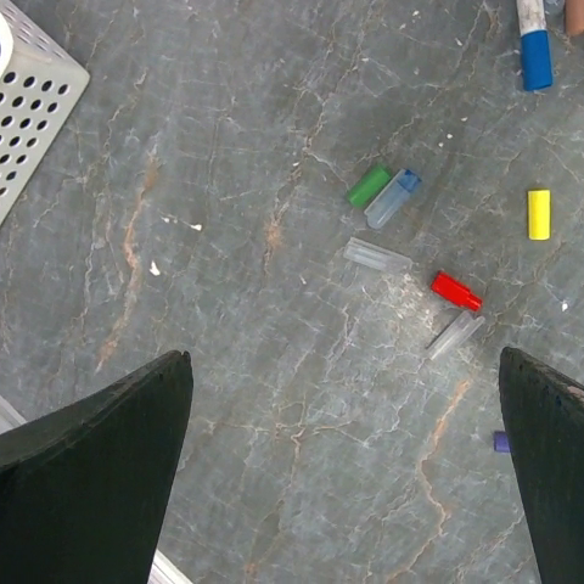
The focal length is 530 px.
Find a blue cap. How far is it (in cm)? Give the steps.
Position in the image: (537, 69)
Opposite edges: (534, 31), (539, 89)
Size in the image = sqrt((539 - 534)^2 + (89 - 31)^2) = 58 px
True size: about 3.2 cm
Distance = focal length * true size / size in the image = 530 * 3.2 / 58 = 29.2 cm
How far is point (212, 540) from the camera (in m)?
0.42
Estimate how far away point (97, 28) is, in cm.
36.1
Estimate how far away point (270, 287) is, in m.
0.37
